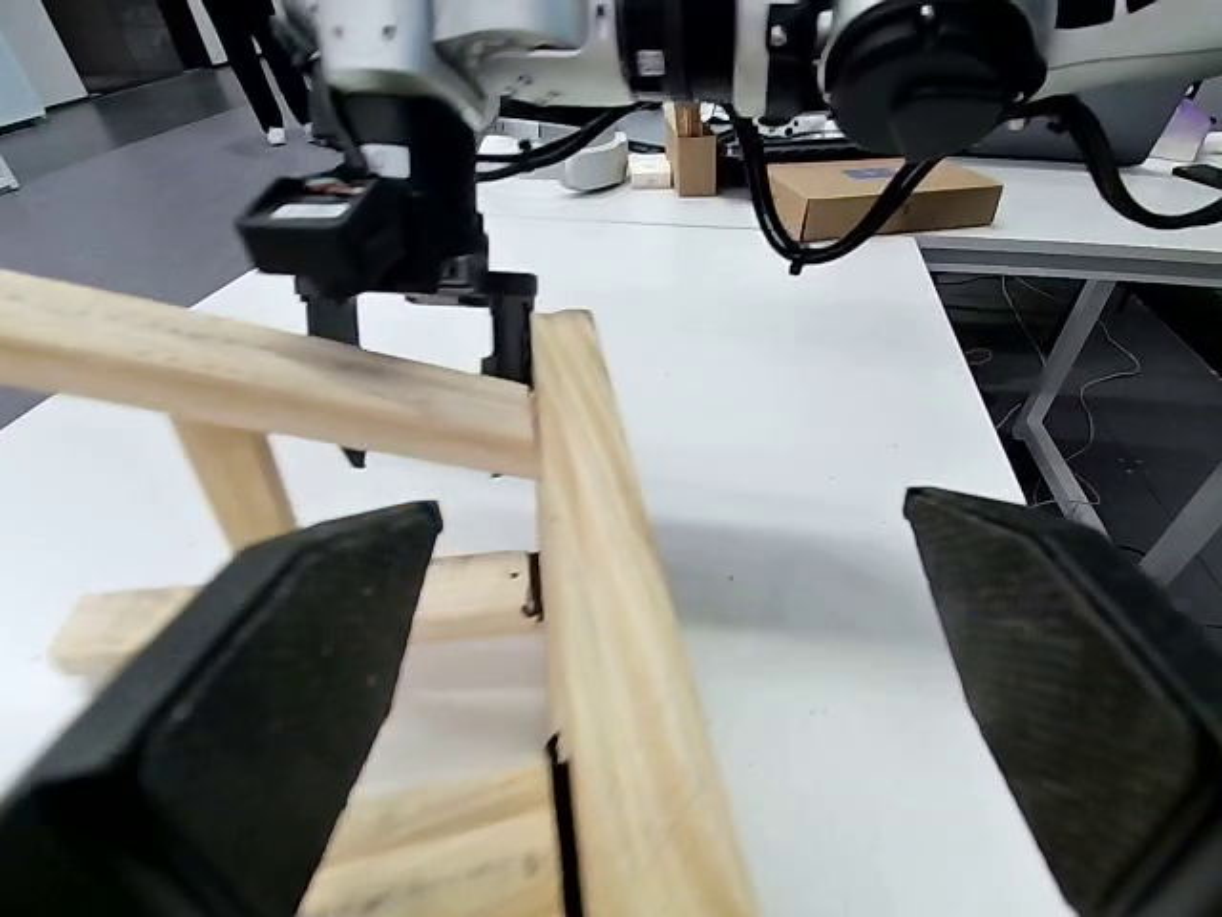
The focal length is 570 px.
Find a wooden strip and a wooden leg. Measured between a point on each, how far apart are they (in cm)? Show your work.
Wooden strip: at (440, 421), depth ≈ 18.5 cm
Wooden leg: at (231, 459), depth ≈ 19.3 cm
Offset in the image plane ≈ 7.3 cm
Depth offset = 19.3 - 18.5 = 0.8 cm
Distance = sqrt(offset in the image plane^2 + depth offset^2) = sqrt(7.3^2 + 0.8^2) = 7.3 cm
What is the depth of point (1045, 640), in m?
0.065
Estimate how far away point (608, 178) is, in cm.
77.4
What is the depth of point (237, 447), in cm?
19.2
